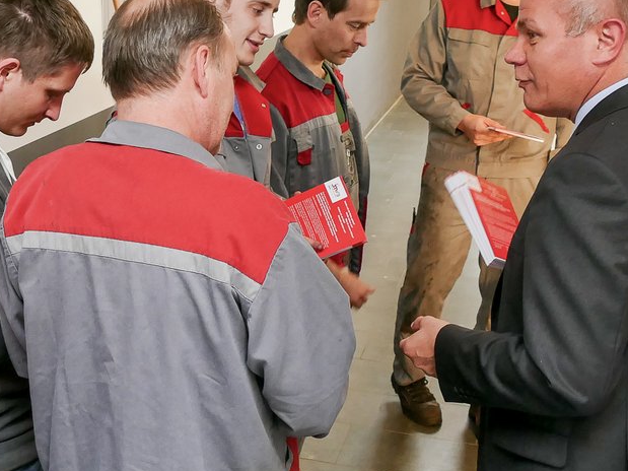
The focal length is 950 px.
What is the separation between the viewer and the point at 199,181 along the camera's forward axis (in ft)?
5.12

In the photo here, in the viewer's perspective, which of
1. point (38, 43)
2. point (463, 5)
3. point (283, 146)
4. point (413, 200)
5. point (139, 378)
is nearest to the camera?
point (139, 378)

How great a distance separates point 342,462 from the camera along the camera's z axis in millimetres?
3964

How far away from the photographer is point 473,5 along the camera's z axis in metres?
4.06

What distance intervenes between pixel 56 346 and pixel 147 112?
46 cm

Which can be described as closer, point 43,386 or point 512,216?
point 43,386

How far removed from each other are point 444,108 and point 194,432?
2636 millimetres

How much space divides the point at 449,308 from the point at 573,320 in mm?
3928

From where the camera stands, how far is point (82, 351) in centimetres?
164

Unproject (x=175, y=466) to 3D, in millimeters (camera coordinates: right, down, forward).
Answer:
(-245, 407, 1649)

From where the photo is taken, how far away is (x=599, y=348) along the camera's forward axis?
68.7 inches

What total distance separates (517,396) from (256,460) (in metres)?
0.52

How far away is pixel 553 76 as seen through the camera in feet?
6.47

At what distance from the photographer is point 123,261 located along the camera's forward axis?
1.57 m

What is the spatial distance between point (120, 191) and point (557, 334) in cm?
82

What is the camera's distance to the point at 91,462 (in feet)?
5.68

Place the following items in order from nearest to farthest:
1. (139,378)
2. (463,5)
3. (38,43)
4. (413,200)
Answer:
1. (139,378)
2. (38,43)
3. (463,5)
4. (413,200)

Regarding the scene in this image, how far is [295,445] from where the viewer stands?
1.99 m

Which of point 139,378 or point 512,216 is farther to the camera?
point 512,216

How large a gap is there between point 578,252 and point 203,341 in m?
0.68

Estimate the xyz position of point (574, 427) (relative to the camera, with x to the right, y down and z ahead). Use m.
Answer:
(0.49, 0.37, 1.89)

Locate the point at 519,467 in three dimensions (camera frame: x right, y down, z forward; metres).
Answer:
(0.41, 0.47, 1.98)

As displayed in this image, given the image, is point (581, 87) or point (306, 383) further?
point (581, 87)
